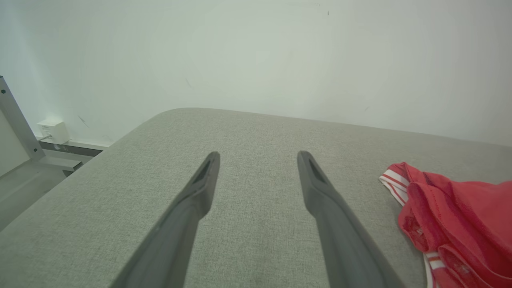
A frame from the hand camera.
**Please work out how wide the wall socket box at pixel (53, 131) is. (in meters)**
0.092 meters

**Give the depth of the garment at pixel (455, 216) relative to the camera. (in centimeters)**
19.3 centimeters

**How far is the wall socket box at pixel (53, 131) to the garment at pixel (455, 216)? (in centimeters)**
115.2 centimeters

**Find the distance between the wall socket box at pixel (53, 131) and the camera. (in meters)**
0.727 meters

